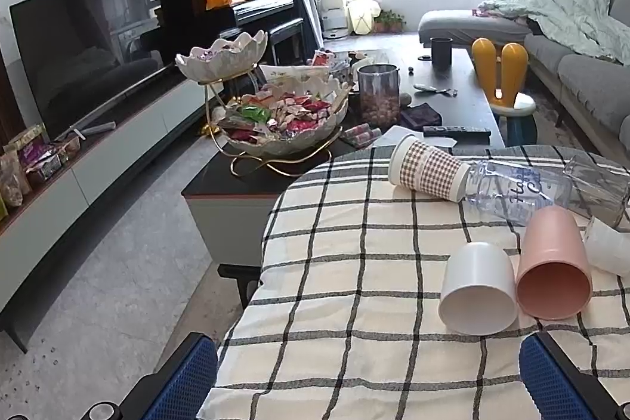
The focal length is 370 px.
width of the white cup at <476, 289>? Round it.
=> 6 centimeters
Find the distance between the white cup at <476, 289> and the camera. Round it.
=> 28 centimeters
